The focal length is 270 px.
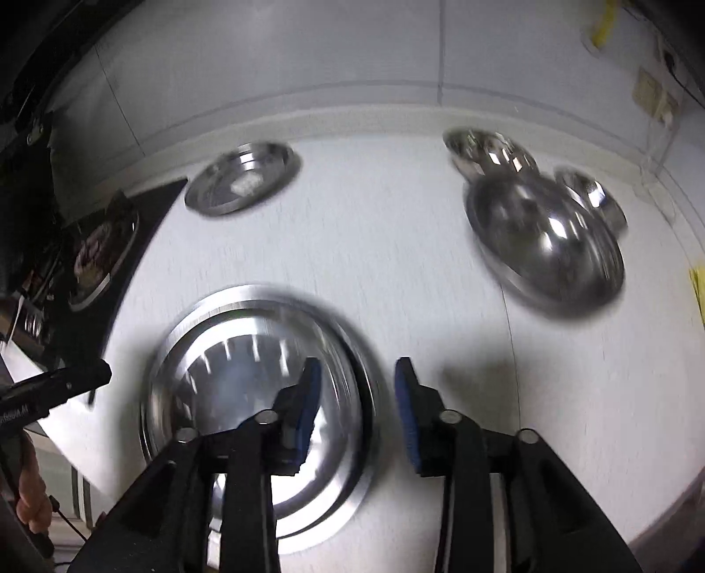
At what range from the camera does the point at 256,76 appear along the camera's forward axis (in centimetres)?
29.4

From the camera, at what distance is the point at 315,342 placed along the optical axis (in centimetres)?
19.7

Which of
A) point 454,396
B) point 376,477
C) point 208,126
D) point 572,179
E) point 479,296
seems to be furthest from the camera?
point 208,126

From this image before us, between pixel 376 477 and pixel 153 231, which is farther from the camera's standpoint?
pixel 153 231

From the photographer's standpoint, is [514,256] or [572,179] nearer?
[514,256]

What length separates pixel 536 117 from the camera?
0.964 feet

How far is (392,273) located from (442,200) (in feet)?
0.399

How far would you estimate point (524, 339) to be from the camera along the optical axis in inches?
7.93

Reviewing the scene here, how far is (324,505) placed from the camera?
5.44 inches

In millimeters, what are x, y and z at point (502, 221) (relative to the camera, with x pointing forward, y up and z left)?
(240, 79, -154)

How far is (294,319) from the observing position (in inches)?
8.15

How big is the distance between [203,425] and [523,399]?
25.7 centimetres

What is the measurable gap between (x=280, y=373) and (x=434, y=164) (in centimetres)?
31.9

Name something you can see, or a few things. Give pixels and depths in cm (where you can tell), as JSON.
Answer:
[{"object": "tiled wall", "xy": [353, 53]}, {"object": "big steel bowl", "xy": [547, 247], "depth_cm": 23.4}]

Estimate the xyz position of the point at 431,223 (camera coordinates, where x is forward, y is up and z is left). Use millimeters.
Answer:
(272, 79, -83)

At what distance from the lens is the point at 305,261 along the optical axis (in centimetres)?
25.9

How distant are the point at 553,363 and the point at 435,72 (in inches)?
15.71

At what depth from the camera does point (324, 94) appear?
32.7 centimetres
